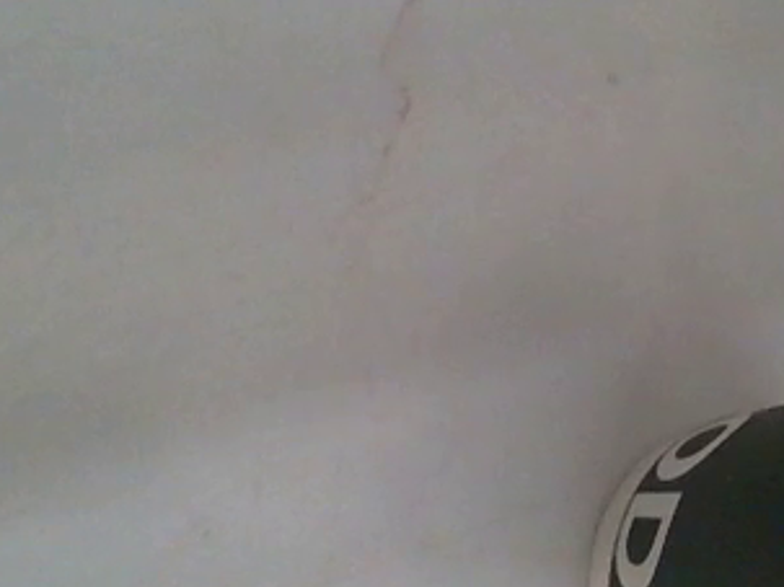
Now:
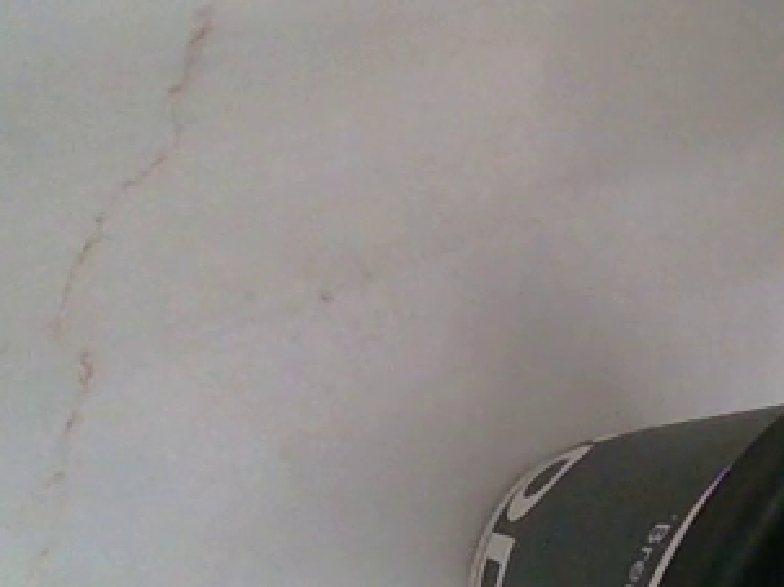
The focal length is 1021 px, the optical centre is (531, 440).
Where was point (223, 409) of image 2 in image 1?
[519, 163]
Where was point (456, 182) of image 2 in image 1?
out of view
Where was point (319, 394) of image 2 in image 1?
[601, 167]
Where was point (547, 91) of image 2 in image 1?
out of view
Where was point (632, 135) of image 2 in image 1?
out of view
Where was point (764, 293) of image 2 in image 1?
out of view
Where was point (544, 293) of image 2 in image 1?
out of view
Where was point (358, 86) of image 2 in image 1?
out of view
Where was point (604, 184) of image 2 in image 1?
out of view
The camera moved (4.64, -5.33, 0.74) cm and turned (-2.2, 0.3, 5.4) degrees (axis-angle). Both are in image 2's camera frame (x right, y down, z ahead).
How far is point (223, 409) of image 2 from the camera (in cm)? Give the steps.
Same point in image 1: (519, 163)
Lens distortion: small
With the camera's turn undone = (519, 163) rotated by (2.2, -0.3, -5.4) degrees = (485, 123)
Parallax in y = 123 - 409 = -286 px
Pixels from centre = 123 - 440 = -317 px
Depth = (focal length × move down - pixels from centre × move ahead) / parallax = (1021 × (-5.33) - (-317) × 0.74) / (-286) = (-5441.93 - (-234.58)) / (-286) = -5207.35 / (-286) = 18.2 cm
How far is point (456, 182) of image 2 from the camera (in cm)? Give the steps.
Same point in image 1: out of view, so can't triangulate
Depth by eye ≈ 20.0 cm
